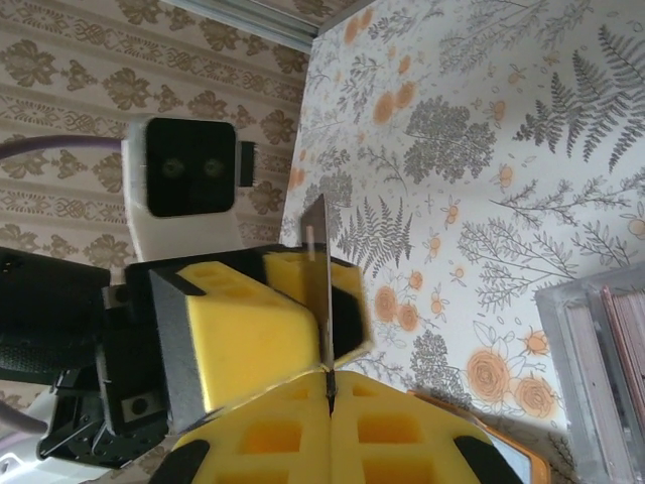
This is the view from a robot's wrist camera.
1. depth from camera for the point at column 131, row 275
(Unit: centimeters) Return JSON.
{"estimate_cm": 15.3}
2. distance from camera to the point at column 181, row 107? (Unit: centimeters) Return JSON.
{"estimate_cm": 69.8}
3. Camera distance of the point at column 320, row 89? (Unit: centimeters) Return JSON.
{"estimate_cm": 65.6}
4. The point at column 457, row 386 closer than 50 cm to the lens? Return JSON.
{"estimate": true}
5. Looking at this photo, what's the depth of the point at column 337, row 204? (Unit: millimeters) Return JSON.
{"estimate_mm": 568}
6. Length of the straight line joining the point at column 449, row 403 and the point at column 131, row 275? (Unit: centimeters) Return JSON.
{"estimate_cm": 29.8}
